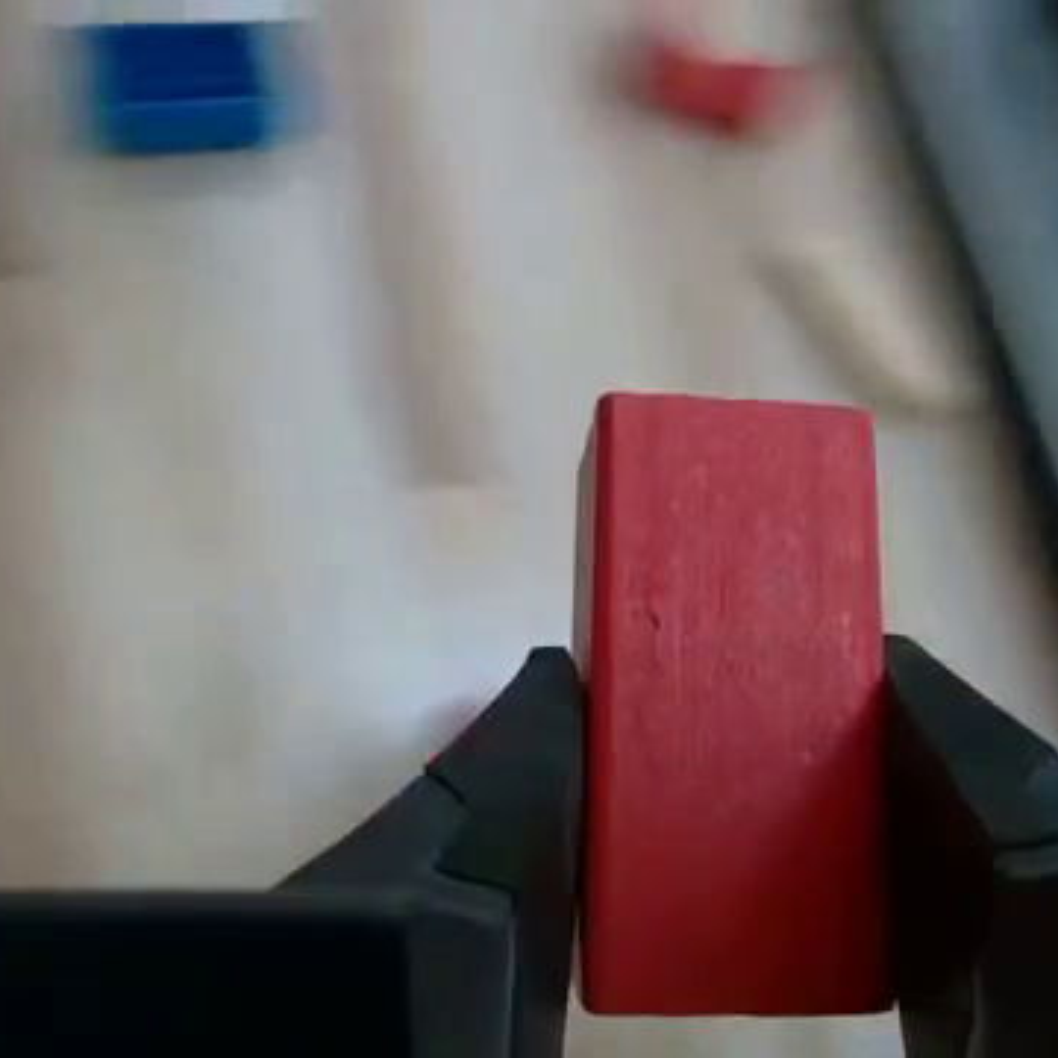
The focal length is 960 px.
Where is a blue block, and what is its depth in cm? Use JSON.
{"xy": [180, 74], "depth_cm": 29.5}
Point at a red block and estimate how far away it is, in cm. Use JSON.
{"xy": [730, 612], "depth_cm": 9.4}
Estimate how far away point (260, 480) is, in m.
0.284
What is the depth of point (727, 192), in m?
0.363
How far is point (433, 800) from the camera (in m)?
0.071
